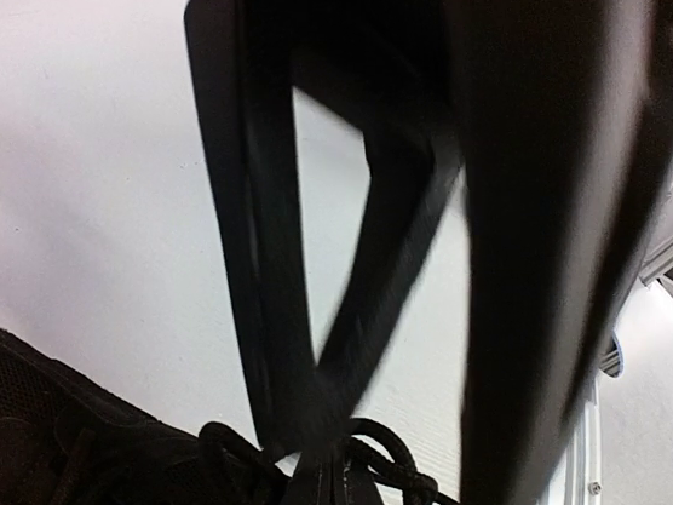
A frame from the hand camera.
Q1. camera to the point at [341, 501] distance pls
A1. 67 millimeters.

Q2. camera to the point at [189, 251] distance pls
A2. 237 millimeters.

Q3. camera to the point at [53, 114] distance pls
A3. 242 millimeters.

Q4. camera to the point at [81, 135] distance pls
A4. 245 millimeters.

